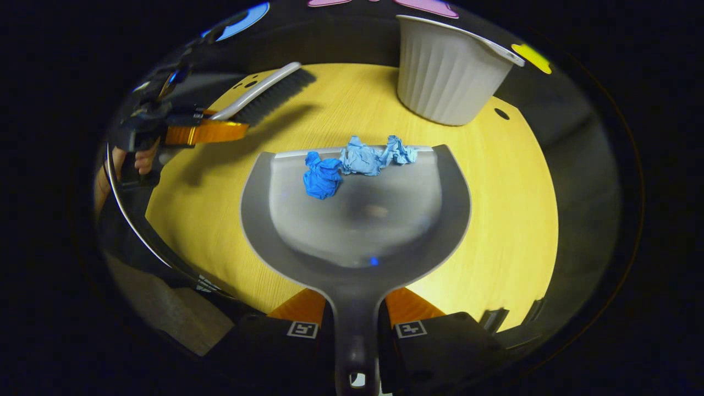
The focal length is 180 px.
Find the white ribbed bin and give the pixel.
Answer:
[449,77]

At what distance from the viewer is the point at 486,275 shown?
0.558 feet

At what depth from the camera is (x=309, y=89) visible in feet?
1.019

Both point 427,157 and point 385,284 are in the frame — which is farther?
point 427,157

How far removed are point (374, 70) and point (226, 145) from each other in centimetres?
40.5

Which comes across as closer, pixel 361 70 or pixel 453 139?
pixel 453 139

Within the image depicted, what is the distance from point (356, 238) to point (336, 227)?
0.84 inches

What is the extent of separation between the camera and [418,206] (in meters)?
0.161

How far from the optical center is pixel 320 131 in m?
0.263

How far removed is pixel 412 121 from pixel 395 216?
0.205m

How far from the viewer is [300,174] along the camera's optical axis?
6.90 inches

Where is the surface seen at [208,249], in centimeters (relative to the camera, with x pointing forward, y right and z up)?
(21.3, -24.6, -9.2)

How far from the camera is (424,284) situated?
0.179 m

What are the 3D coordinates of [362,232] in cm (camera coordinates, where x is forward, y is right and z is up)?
(16.0, 0.8, -3.1)

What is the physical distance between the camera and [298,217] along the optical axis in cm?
16.4

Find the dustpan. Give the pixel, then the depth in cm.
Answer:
(358,220), 16.3 cm

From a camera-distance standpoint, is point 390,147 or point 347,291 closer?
point 347,291

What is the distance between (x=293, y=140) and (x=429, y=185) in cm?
22.2

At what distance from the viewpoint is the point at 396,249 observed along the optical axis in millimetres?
151
